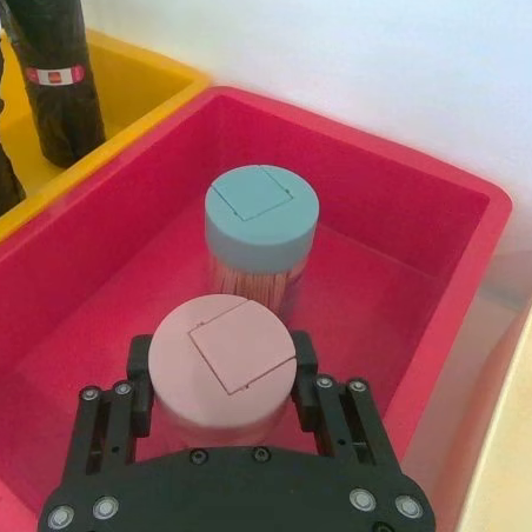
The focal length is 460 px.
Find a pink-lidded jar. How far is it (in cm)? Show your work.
Position in the image: (223, 361)
Edge pixels: (148, 362), (296, 362)
Size in the image = 296 - 148 = 148 px
Real size ~ 4.7 cm
Distance = focal length * real size / size in the image = 460 * 4.7 / 148 = 14.6 cm
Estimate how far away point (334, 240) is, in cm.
28.8
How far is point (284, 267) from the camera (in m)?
0.20
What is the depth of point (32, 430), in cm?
22.2
